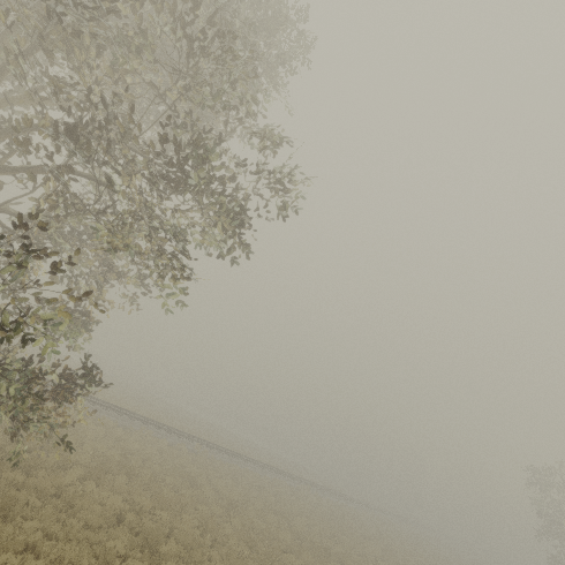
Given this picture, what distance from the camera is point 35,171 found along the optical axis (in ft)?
28.7

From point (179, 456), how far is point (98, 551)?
15.3 meters

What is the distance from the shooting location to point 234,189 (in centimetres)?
900

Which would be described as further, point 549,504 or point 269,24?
point 549,504

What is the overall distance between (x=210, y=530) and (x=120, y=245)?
12.1 m

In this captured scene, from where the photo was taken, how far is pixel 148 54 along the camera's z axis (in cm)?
696

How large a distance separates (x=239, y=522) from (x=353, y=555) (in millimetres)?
8929

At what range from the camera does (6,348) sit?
36.1 ft

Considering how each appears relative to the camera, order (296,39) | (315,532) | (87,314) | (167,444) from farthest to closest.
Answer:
(167,444)
(315,532)
(296,39)
(87,314)

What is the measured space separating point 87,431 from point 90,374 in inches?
415

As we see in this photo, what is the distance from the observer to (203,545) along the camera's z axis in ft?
41.4

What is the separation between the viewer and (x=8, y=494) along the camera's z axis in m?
9.05

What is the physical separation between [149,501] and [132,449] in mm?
8026

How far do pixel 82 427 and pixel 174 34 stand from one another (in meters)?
18.3

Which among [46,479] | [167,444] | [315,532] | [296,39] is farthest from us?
[167,444]

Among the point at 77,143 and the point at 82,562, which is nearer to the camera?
the point at 77,143

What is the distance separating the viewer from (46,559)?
7.81 m

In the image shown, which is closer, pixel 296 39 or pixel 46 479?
pixel 46 479

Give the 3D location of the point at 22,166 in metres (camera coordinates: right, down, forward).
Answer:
(-6.39, -2.84, 8.65)

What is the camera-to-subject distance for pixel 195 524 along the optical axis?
1387 cm
